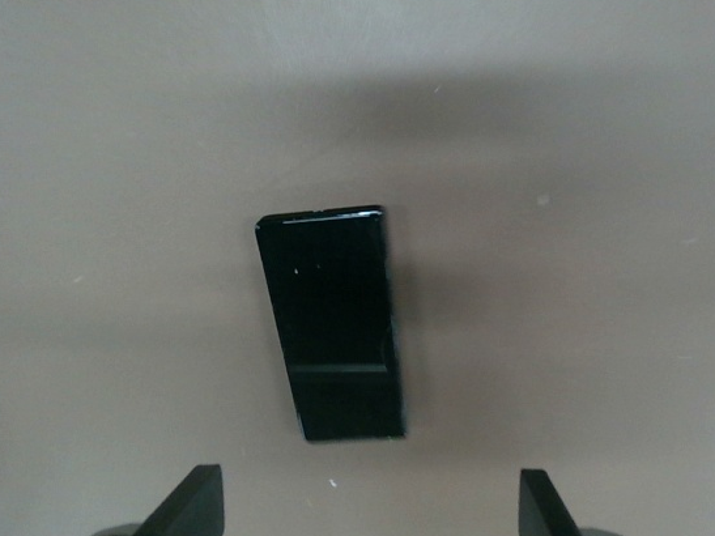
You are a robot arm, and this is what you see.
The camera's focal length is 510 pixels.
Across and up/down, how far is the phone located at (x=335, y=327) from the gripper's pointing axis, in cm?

3.3 centimeters left, 2.4 centimeters up

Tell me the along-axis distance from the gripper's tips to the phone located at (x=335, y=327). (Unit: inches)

5.9 inches

